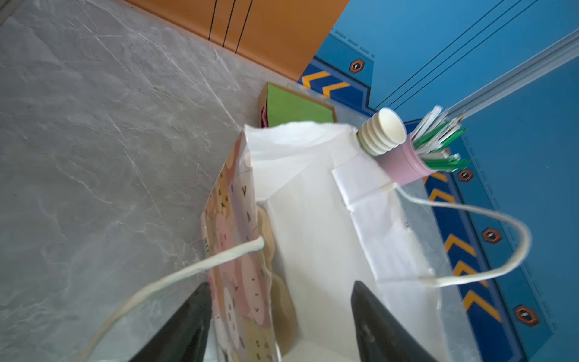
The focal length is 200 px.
Input: Report the depth value at the surface at x=282, y=314.
Output: 312 mm
Input: Which is farther from the spot the photo was taken from, the surface at x=176, y=37 or the surface at x=471, y=265?
Output: the surface at x=471, y=265
Input: i need the depth for the surface at x=53, y=126
Output: 298 mm
Input: Could you check if the surface at x=416, y=156 is closer to the camera than 200 mm? Answer yes or no.
Output: no
Input: The surface at x=510, y=169: more than 1000 mm from the lens or not? Answer yes or no.
Output: no
Input: Is the camera more than 100 mm away from the surface at x=340, y=306? Answer yes or no.
Output: yes
